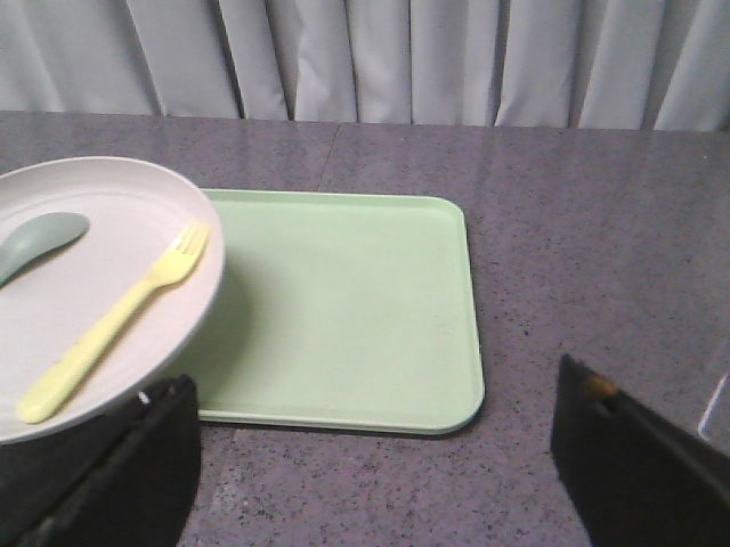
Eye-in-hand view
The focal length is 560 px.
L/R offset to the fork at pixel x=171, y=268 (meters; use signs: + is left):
0.140
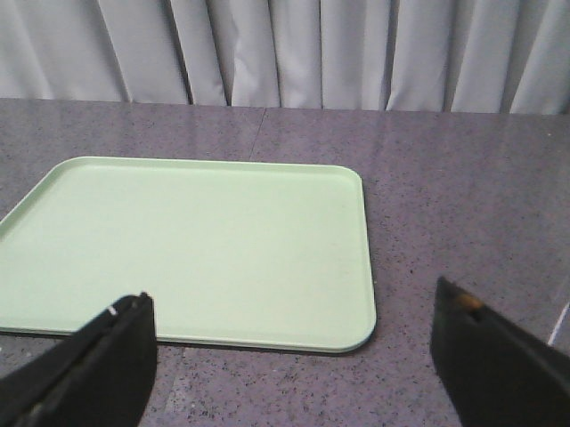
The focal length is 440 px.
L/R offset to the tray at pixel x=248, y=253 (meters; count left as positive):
0.038
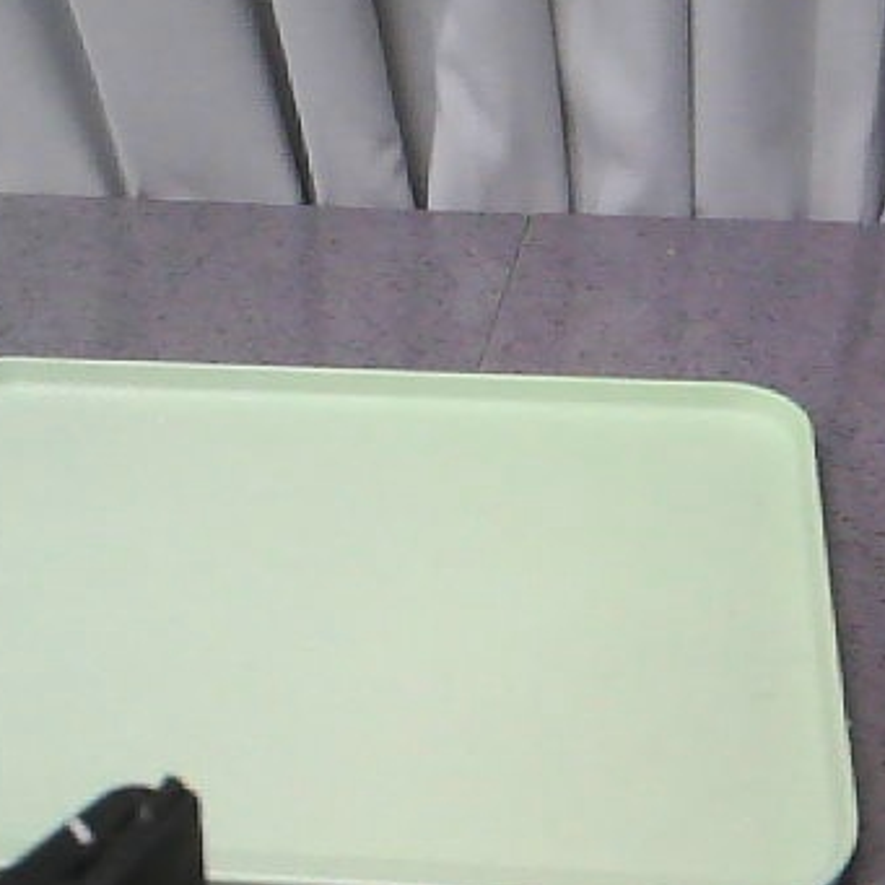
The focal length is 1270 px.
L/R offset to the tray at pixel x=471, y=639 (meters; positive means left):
0.040
